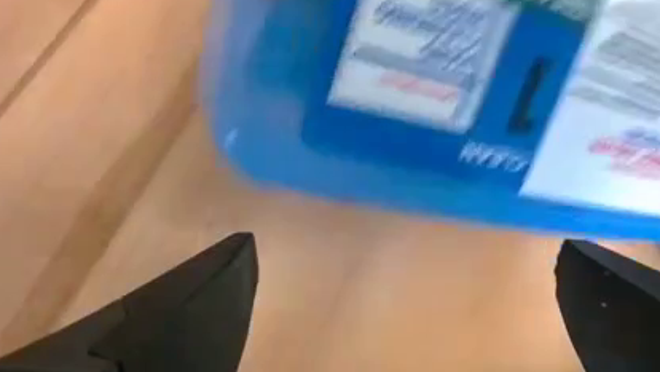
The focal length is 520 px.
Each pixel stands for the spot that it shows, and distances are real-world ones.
Could you work out the distance between pixel x=109, y=40 and pixel x=400, y=107?
Answer:
10.0 centimetres.
Tell me how far it is between pixel x=176, y=179 and pixel x=168, y=281.
Answer:
8.4 centimetres.
For this image, determine the depth of pixel x=620, y=358.
Answer:
8.2 centimetres.
What's the z-distance of pixel x=300, y=241 from the camera?
Answer:
17.2 centimetres.
What's the range from the camera to pixel x=525, y=88?
Answer:
12.2 centimetres.
I'd like to know how much farther pixel x=400, y=107 is than pixel x=168, y=281 from where the camera is.
Answer:
3.5 centimetres.
What is the depth value of pixel x=109, y=40?
Answer:
16.2 centimetres.
